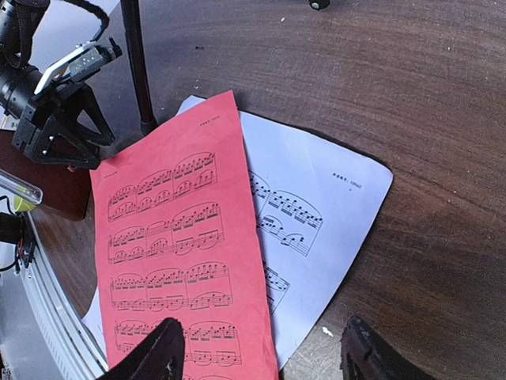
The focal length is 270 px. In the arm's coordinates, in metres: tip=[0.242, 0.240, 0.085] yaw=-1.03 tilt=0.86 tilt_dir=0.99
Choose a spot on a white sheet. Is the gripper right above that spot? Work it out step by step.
White sheet: at (316, 190)
Going straight down, the gripper lands at: (314, 310)
Offset right in the picture ≈ 0.008 m
Offset up in the picture ≈ 0.075 m
Picture right, in the arm's axes = (cos(yaw), sin(yaw)) = (cos(-1.03), sin(-1.03)) = (0.515, -0.857)
Picture up, in the arm's axes = (-sin(yaw), cos(yaw)) = (0.857, 0.515)
Move = offset right × picture right + offset up × picture up = 0.008 × (0.515, -0.857) + 0.075 × (0.857, 0.515) = (0.068, 0.032) m
New position = tip + move = (0.242, 0.240) + (0.068, 0.032) = (0.310, 0.272) m
Length of the move = √(0.068² + 0.032²) = 0.075 m
Lined up (within 0.02 m)? 0.075 ≥ 0.02, so no
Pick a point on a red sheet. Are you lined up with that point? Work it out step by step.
Red sheet: at (166, 237)
Going straight down, the gripper lands at: (314, 310)
Offset right in the picture ≈ -0.128 m
Offset up in the picture ≈ 0.056 m
Picture right, in the arm's axes = (cos(yaw), sin(yaw)) = (cos(-1.03), sin(-1.03)) = (0.515, -0.857)
Picture up, in the arm's axes = (-sin(yaw), cos(yaw)) = (0.857, 0.515)
Move = offset right × picture right + offset up × picture up = -0.128 × (0.515, -0.857) + 0.056 × (0.857, 0.515) = (-0.018, 0.139) m
New position = tip + move = (0.242, 0.240) + (-0.018, 0.139) = (0.224, 0.379) m
Length of the move = √((-0.018)² + 0.139²) = 0.140 m
Lined up (within 0.02 m)? 0.140 ≥ 0.02, so no
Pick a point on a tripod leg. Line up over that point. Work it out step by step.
Tripod leg: at (134, 63)
Going straight down, the gripper lands at: (314, 310)
Offset right in the picture ≈ -0.105 m
Offset up in the picture ≈ 0.180 m
Picture right, in the arm's axes = (cos(yaw), sin(yaw)) = (cos(-1.03), sin(-1.03)) = (0.515, -0.857)
Picture up, in the arm's axes = (-sin(yaw), cos(yaw)) = (0.857, 0.515)
Move = offset right × picture right + offset up × picture up = -0.105 × (0.515, -0.857) + 0.180 × (0.857, 0.515) = (0.100, 0.183) m
New position = tip + move = (0.242, 0.240) + (0.100, 0.183) = (0.342, 0.423) m
Length of the move = √(0.100² + 0.183²) = 0.209 m
Lined up before moving (within 0.02 m)? 0.209 ≥ 0.02, so no
